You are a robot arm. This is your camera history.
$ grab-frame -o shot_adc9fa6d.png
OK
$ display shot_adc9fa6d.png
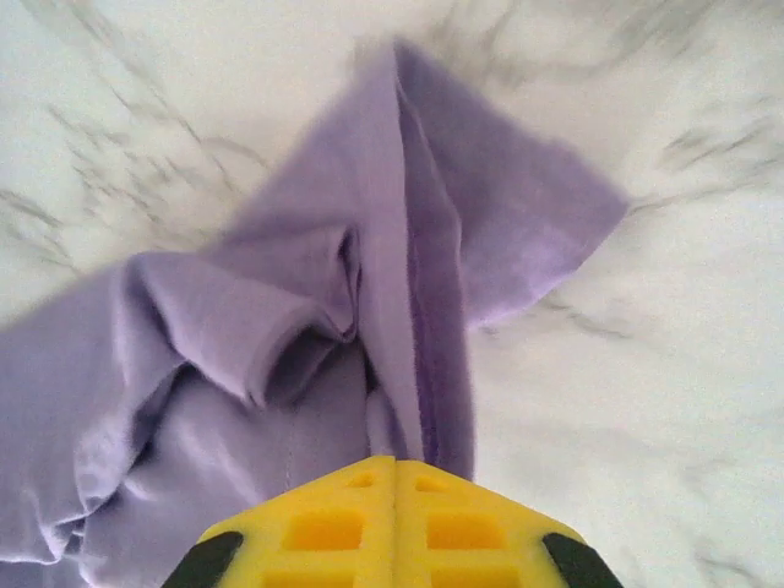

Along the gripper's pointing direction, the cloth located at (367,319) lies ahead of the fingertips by 7.7 cm.
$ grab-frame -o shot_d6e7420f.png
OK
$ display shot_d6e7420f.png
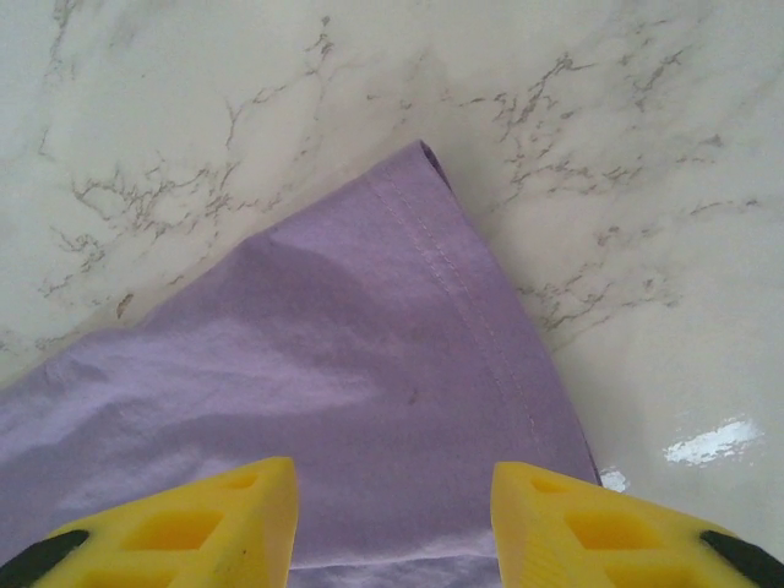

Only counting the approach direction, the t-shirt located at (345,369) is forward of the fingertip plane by 9.7 cm.
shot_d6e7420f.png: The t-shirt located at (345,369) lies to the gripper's left.
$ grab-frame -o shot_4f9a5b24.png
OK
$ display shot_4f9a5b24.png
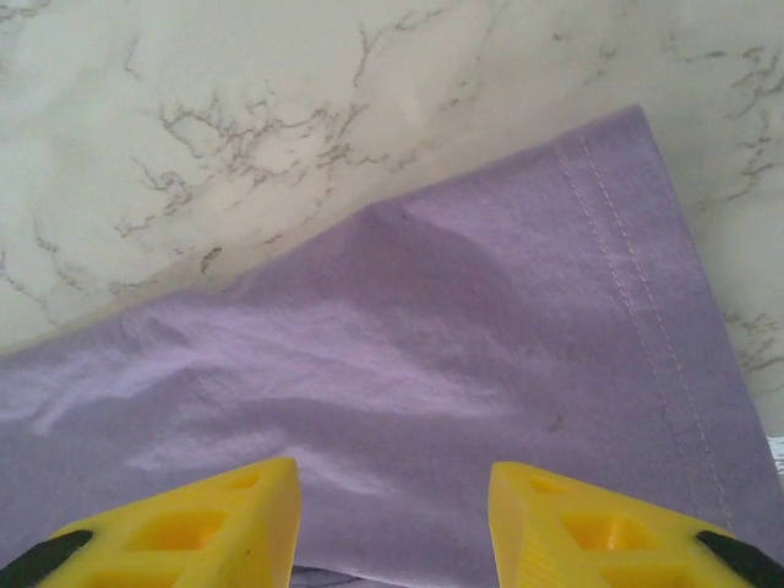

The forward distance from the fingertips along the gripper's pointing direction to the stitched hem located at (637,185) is 5.4 cm.
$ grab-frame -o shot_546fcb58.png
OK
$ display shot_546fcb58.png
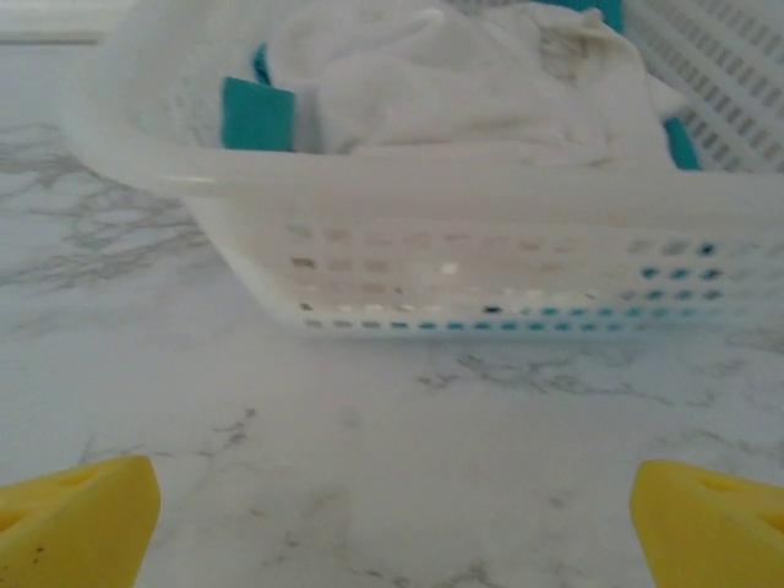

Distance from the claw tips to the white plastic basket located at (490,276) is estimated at 7.7 cm.
